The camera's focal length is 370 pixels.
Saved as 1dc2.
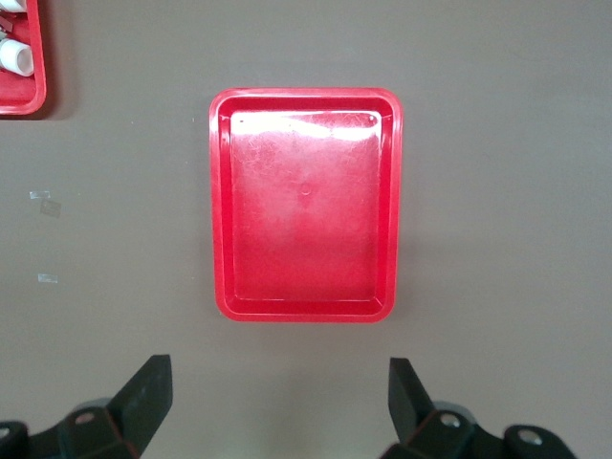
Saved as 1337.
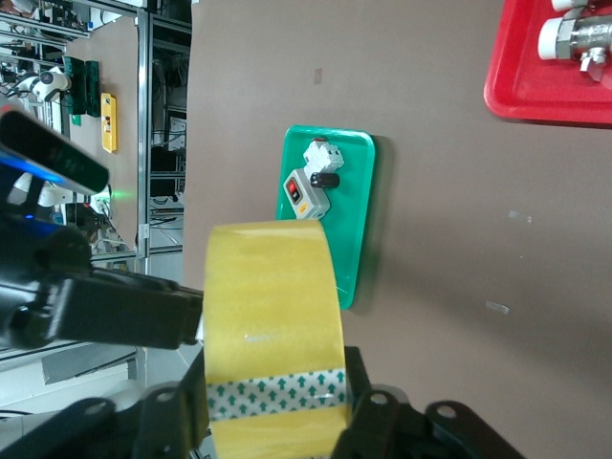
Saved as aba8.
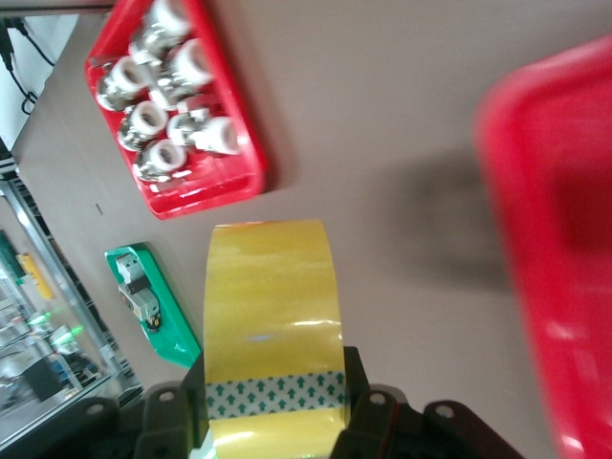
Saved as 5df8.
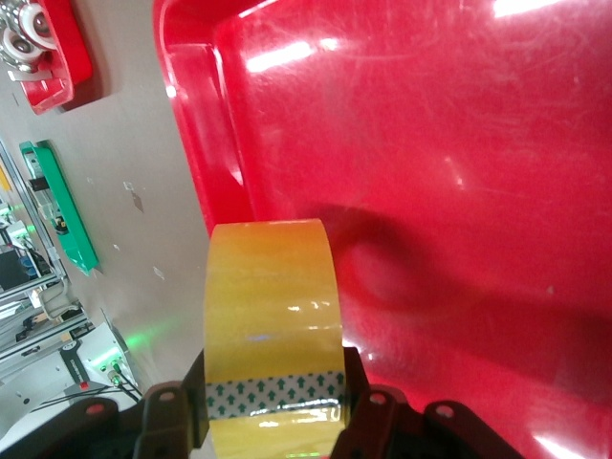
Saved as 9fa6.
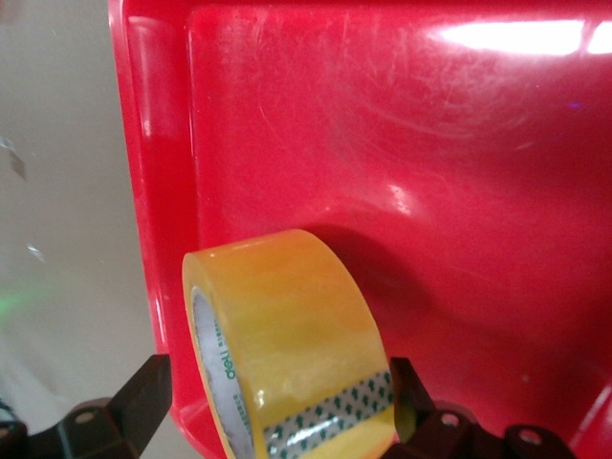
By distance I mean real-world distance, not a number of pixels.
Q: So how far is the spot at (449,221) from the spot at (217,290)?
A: 9.3cm
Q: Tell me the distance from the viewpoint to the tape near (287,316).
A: 12.3cm
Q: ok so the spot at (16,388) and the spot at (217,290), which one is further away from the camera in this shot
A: the spot at (16,388)
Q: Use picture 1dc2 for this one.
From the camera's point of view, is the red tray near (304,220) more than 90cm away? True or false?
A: false
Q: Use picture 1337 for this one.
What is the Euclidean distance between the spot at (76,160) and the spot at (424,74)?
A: 50.1cm
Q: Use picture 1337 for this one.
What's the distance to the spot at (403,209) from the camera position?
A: 61.2cm
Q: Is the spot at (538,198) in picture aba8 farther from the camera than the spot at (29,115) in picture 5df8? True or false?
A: false
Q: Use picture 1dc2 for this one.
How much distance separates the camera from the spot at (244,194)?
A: 55.1cm
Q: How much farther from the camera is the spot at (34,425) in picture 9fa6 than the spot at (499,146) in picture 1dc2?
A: 27.9cm
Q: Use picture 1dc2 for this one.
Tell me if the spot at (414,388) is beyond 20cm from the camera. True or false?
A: false
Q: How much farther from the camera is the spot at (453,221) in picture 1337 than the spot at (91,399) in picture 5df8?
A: 43.2cm
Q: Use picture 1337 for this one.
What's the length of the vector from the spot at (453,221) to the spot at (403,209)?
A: 9.2cm
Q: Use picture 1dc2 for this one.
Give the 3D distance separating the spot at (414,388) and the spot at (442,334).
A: 50.3cm
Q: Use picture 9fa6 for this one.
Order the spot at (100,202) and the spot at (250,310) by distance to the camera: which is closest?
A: the spot at (250,310)
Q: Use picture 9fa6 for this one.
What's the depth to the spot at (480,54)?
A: 12.3cm
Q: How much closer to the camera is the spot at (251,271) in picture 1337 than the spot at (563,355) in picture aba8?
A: 13.2cm
